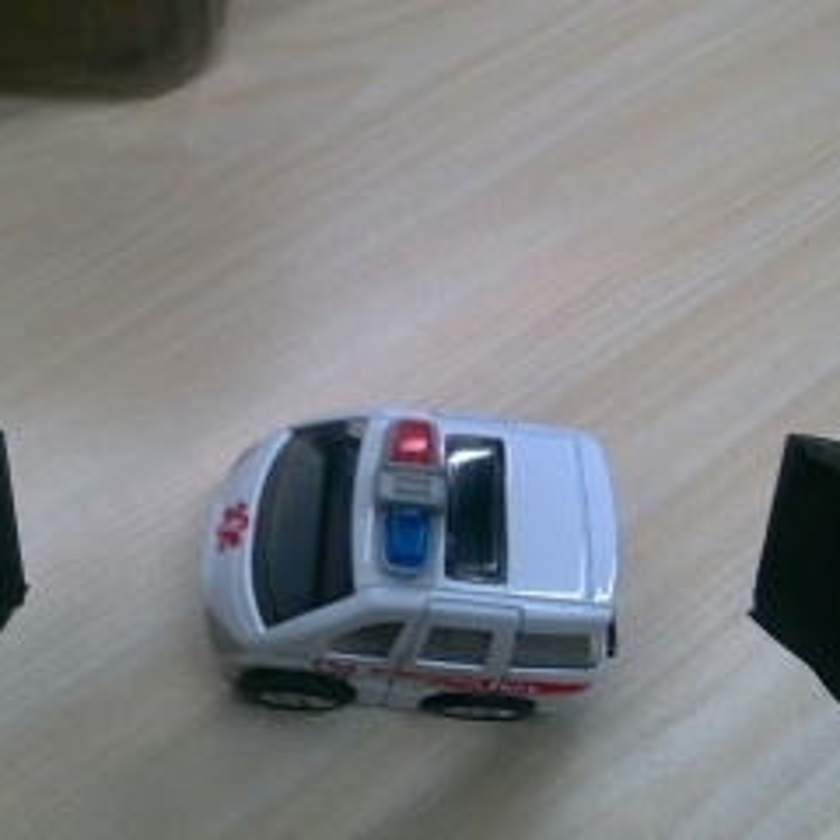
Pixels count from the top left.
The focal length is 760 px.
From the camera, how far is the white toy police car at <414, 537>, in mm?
102 millimetres
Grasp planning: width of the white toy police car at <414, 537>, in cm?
5.9 centimetres
